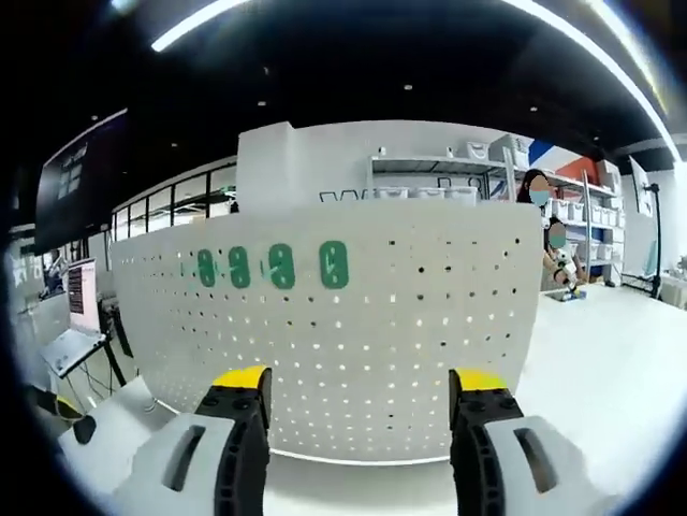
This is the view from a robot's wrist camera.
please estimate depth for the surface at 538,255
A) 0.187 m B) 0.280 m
A

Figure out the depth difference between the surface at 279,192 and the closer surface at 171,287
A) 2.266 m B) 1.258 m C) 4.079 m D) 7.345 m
A

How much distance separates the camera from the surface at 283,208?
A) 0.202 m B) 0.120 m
A

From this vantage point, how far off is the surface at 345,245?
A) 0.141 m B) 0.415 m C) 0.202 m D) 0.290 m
C

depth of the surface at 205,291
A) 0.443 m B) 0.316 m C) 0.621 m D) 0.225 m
D

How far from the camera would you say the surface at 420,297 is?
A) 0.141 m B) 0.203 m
B

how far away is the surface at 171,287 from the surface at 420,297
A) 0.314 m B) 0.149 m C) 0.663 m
A

